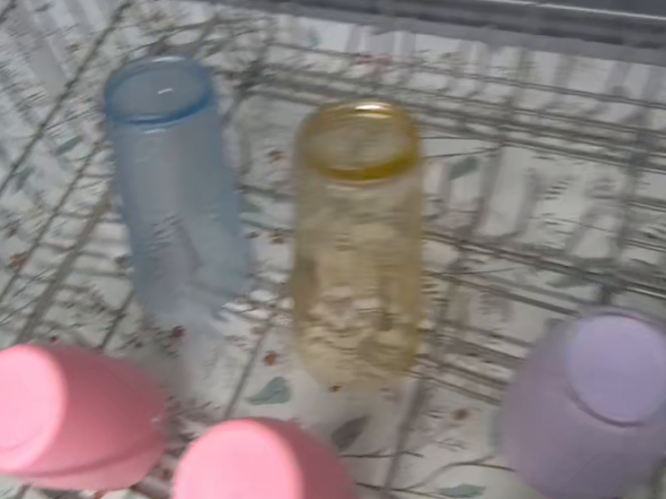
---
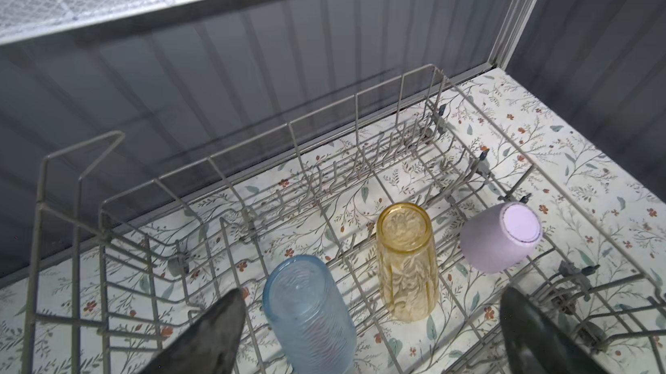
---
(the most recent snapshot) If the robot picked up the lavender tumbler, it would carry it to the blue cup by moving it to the left in the frame.
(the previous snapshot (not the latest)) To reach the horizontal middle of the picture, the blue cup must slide right.
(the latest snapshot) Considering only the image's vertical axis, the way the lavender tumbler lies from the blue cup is up.
